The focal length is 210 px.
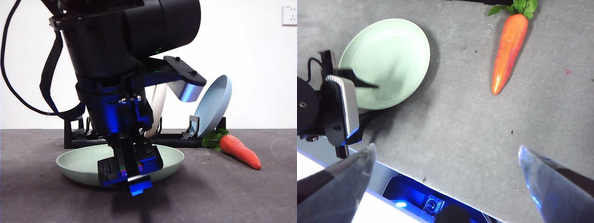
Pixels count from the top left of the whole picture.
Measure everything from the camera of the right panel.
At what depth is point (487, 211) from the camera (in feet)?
1.011

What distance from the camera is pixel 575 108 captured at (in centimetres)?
31.9

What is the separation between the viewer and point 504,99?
13.78 inches

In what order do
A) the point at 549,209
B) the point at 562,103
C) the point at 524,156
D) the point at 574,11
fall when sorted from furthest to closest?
the point at 574,11
the point at 562,103
the point at 524,156
the point at 549,209

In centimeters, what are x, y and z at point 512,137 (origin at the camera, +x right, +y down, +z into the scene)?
(9.9, 4.2, 33.0)

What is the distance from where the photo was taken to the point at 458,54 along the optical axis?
398 millimetres

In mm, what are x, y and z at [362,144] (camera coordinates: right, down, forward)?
(-163, 64, 392)

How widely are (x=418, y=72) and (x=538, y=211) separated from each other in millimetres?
303

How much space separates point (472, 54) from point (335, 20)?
14.30 inches

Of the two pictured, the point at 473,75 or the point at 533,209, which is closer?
the point at 533,209

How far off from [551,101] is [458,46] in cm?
19.4

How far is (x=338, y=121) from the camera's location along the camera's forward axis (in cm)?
26.1

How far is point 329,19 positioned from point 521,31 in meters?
0.461

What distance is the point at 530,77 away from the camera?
1.150 ft

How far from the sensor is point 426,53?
1.302 ft

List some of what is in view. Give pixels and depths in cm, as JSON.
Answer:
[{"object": "plate", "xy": [390, 55], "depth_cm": 43.7}, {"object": "carrot", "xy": [508, 51], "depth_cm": 34.2}]

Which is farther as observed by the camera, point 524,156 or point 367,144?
point 367,144

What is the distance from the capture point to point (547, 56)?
353 millimetres
